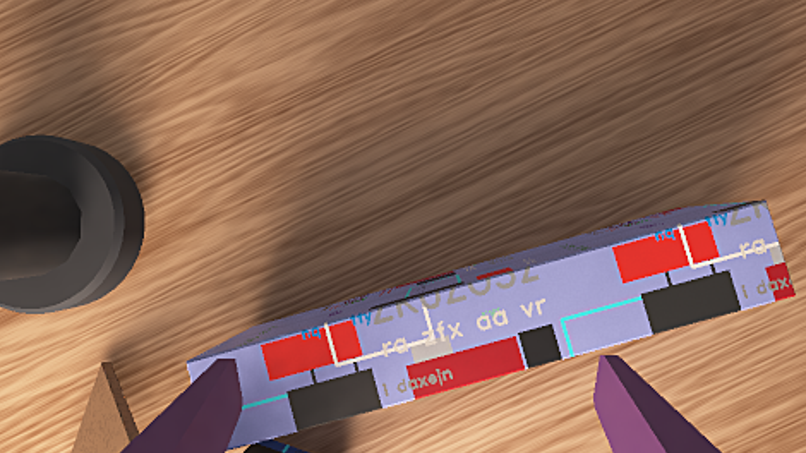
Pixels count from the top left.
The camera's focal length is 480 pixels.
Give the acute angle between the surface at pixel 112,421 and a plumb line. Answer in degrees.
45
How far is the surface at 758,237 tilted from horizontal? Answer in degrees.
0
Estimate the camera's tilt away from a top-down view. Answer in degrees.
4
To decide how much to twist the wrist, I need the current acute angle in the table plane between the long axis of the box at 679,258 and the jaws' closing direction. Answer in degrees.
15
